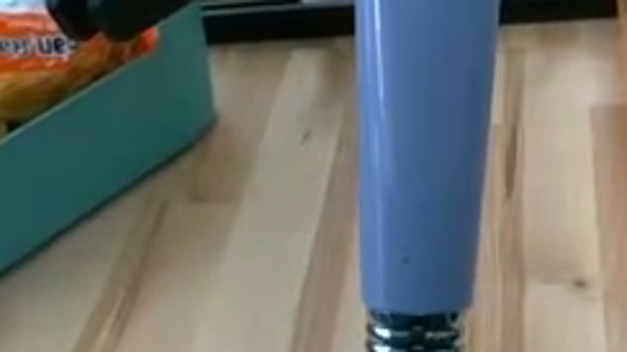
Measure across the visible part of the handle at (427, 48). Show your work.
True size ≈ 1.4 cm
Edges: (358, 48), (494, 48)
Apparent size = 494 − 358 = 136 px
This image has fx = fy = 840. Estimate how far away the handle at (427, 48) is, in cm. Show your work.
Distance = focal length × true size / apparent size = 840 × 1.4 / 136 = 8.6 cm
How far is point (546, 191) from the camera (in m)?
0.399
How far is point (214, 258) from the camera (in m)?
0.408
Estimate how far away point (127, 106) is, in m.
0.413
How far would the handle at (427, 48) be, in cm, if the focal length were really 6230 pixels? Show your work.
Distance = focal length × true size / apparent size = 6230 × 1.4 / 136 = 64.1 cm
